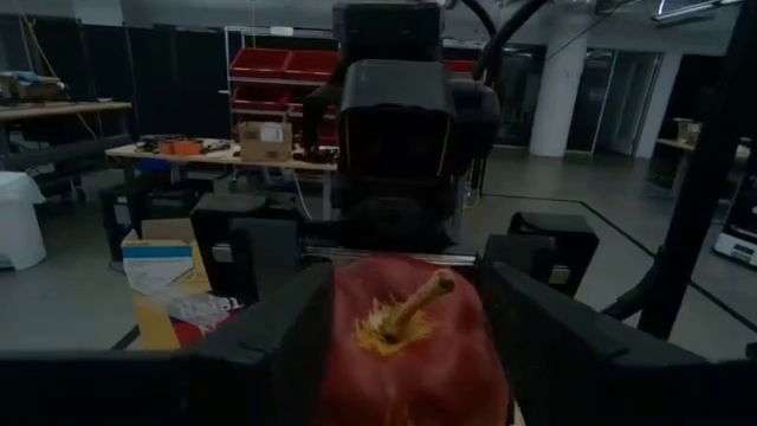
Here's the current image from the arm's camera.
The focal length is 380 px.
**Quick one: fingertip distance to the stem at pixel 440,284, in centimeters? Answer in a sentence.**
The straight-line distance between the gripper tips and the stem at pixel 440,284 is 0.7 centimeters.

